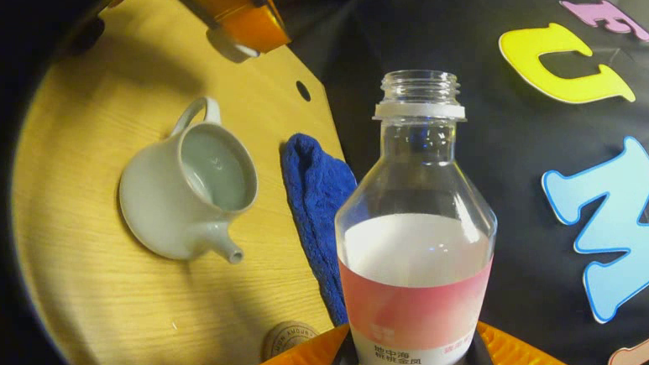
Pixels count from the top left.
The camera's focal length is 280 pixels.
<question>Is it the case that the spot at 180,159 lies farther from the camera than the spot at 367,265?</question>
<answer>Yes.</answer>
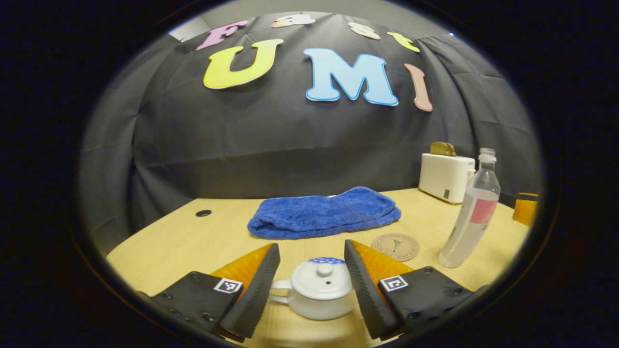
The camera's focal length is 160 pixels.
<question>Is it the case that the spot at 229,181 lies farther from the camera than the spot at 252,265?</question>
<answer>Yes.</answer>
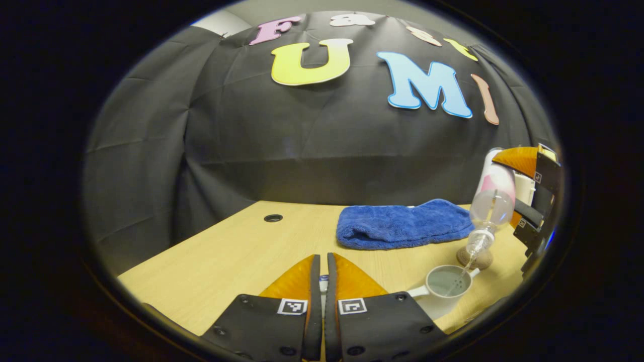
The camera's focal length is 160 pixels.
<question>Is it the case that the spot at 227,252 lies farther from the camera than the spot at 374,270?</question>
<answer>Yes.</answer>
